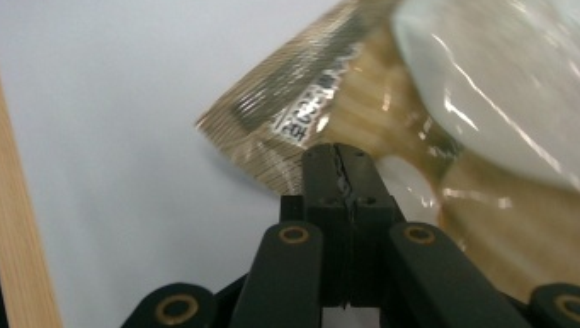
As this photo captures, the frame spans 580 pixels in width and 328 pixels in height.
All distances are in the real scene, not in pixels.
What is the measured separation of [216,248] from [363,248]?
2.08 inches

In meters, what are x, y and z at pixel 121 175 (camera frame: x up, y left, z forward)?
(-0.004, 0.060, 0.133)

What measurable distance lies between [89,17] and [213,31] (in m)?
0.05

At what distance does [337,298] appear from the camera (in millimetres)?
76

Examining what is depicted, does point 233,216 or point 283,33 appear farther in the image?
point 283,33

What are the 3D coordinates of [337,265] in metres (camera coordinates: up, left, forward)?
(-0.021, -0.010, 0.076)

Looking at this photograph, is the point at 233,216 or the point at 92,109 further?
the point at 92,109

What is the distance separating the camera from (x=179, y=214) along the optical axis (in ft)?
0.41

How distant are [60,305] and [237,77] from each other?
95 millimetres

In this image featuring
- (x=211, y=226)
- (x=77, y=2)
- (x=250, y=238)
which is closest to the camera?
(x=250, y=238)

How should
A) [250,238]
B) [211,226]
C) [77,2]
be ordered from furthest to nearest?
[77,2]
[211,226]
[250,238]

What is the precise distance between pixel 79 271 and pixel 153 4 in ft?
0.34

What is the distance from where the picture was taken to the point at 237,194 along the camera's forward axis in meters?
0.11

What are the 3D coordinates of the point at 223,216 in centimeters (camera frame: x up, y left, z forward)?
(-1.5, 1.9, 10.9)

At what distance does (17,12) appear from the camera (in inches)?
6.19

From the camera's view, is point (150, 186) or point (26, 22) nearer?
point (150, 186)

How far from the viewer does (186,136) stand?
12.0 cm

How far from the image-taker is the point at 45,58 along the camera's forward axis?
14.9 cm

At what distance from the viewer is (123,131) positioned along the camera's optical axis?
0.14 m

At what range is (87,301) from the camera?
123mm

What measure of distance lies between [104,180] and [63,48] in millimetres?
61

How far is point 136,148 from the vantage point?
134 mm

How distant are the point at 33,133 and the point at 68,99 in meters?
0.02
